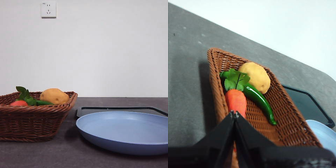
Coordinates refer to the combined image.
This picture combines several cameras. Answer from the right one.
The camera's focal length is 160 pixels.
You're trying to reach the potato at <256, 76>. Move left or right?
Answer: right
Distance, please: fingertips to the wicker basket at <287, 122>. (Unit: cm)
Answer: roughly 23.9 centimeters
How far is the carrot at <236, 100> displaced sideways from the gripper fingers? (Unit: cm)
Answer: 0.4 centimeters right
